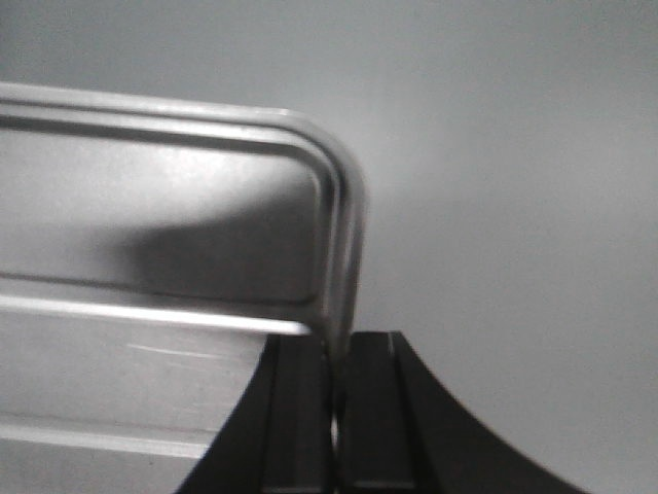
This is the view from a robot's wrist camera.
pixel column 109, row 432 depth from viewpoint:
14.3 cm
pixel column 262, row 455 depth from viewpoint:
7.8 cm
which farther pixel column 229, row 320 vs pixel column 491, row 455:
pixel column 229, row 320
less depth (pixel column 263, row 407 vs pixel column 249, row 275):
pixel column 263, row 407
